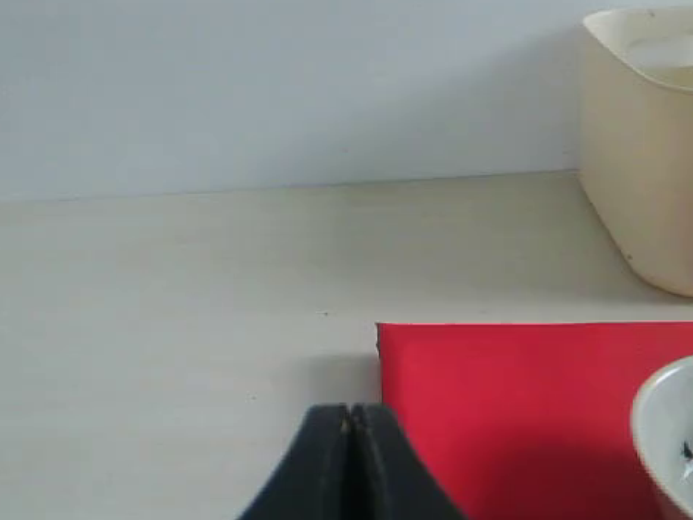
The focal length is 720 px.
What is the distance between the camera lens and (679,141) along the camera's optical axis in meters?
0.44

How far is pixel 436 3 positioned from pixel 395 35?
43 millimetres

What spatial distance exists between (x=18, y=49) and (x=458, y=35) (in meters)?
0.39

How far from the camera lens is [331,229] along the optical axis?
0.62 meters

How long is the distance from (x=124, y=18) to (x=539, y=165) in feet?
1.31

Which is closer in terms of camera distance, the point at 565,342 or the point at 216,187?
the point at 565,342

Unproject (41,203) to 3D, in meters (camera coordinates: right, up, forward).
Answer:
(-0.297, 0.055, 0.709)

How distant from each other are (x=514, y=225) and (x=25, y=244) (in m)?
0.42

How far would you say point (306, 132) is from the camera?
0.68 metres

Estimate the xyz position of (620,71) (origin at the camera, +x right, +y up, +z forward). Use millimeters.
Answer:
(191, 132, 508)

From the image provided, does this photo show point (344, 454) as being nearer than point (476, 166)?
Yes

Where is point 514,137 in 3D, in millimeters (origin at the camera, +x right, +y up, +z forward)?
(157, 115, 677)

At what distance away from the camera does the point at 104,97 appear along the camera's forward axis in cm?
66.6

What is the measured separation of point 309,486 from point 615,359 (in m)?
0.38

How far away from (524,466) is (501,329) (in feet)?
0.37

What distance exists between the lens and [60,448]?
411 millimetres

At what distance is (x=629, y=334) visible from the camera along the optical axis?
449 mm

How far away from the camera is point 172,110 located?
670 millimetres

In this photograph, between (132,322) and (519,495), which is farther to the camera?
(132,322)

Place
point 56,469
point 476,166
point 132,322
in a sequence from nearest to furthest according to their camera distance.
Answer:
1. point 56,469
2. point 132,322
3. point 476,166

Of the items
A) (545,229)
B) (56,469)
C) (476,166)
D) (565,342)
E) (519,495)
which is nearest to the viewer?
(519,495)

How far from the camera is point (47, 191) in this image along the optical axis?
2.326ft

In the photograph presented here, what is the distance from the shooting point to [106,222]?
662mm
